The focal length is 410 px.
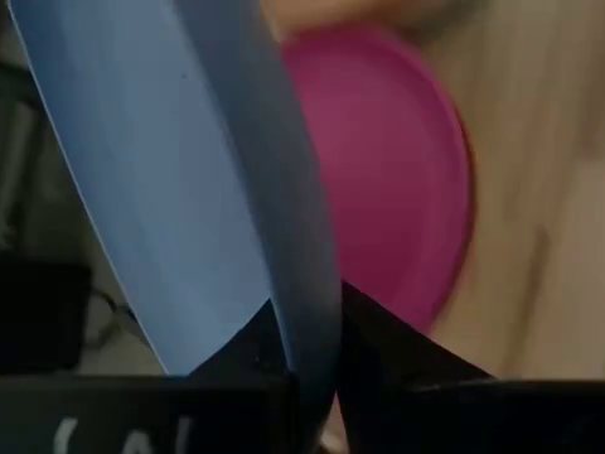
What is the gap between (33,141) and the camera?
7.187ft

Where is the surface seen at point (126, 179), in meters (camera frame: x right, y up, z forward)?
(-0.071, 0.019, 0.161)

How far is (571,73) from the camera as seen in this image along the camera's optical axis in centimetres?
31.0

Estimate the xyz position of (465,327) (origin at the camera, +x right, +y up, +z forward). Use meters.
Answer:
(0.126, -0.078, 0.321)

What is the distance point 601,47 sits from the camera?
302mm

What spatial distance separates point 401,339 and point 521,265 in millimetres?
276

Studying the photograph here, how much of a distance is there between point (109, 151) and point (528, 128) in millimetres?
301

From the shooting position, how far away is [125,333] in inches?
72.15

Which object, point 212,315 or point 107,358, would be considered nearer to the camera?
point 212,315

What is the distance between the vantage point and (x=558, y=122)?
0.31m

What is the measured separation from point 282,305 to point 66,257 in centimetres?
234.9

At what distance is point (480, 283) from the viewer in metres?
0.32

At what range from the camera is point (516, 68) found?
33.3 cm

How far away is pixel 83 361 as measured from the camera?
6.388 feet

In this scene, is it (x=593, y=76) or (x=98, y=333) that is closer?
(x=593, y=76)

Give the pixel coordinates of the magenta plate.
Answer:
(393, 189)

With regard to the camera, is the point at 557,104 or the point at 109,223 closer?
the point at 109,223

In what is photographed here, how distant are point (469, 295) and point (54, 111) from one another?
30.0 centimetres
